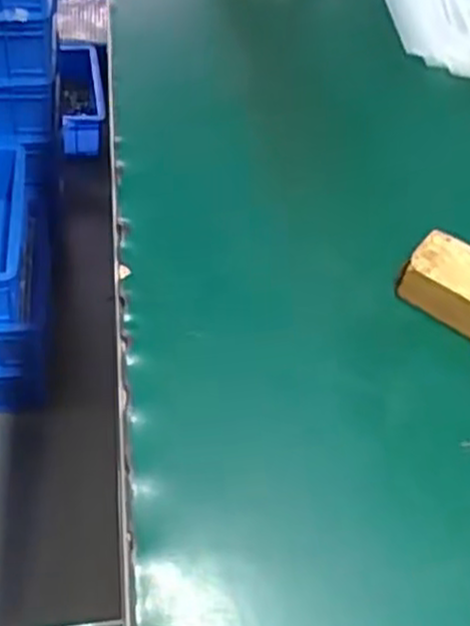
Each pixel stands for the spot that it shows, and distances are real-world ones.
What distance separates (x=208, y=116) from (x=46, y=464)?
93.1 cm

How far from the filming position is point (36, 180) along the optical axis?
4.109ft

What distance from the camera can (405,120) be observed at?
0.613m

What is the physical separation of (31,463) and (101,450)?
5.06 inches

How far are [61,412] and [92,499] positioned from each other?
18.6 cm

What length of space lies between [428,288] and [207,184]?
218mm

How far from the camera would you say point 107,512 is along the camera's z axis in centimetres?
138.8

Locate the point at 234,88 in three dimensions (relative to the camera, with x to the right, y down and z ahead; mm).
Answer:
(-3, -176, 613)

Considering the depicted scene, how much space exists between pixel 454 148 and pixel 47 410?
912mm

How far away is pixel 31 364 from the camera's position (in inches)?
44.66

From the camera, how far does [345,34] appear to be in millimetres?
658

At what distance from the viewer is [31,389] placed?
1.348 meters

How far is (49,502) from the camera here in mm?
1379

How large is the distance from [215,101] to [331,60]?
0.111 metres

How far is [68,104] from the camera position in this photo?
1777 mm

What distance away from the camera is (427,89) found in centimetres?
61.7

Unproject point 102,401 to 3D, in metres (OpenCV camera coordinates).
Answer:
(-0.239, 0.158, 1.351)

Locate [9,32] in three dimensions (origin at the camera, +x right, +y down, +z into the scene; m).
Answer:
(-0.322, -0.398, 1.070)
